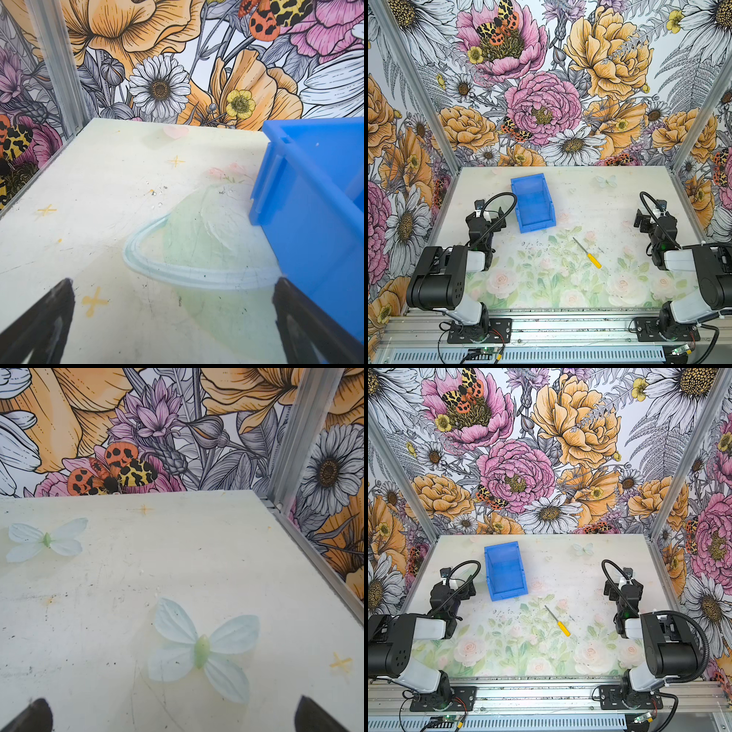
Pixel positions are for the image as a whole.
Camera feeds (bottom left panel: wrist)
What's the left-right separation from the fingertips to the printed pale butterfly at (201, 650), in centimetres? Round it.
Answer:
Right 3 centimetres
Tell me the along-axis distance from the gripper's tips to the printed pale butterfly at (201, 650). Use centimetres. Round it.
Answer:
10 centimetres
